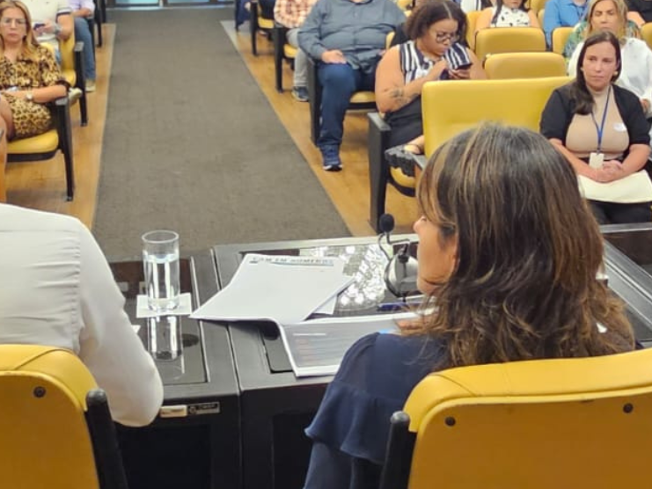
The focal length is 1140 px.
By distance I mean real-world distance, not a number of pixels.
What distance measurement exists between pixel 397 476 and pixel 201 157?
5619 millimetres

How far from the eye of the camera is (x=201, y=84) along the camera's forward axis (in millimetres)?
9154

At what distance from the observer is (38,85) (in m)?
5.65

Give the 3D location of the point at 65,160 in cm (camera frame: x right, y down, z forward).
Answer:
(-135, -43, 592)

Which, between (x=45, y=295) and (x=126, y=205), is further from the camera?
(x=126, y=205)

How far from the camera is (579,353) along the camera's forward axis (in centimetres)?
147

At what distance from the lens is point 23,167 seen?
6.63 metres

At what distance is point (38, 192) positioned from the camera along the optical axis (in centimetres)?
606

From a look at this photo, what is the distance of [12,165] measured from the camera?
252 inches

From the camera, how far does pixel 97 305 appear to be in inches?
63.8

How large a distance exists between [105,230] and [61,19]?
266 centimetres

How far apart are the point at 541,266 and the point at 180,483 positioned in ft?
4.46

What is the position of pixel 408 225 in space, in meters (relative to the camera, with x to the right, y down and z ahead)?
(0.40, -0.09, 5.43)

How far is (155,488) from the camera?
2548 mm

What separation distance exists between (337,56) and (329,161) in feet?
2.02

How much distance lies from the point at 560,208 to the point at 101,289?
653mm

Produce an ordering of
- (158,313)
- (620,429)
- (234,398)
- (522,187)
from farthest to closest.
(158,313) → (234,398) → (522,187) → (620,429)

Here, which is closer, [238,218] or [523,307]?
[523,307]

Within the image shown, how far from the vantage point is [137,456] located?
2.50 metres

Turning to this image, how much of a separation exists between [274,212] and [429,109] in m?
1.54

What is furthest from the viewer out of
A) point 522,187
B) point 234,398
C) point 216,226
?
point 216,226

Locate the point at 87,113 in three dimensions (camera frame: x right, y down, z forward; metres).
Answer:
(-1.65, -0.90, 7.91)
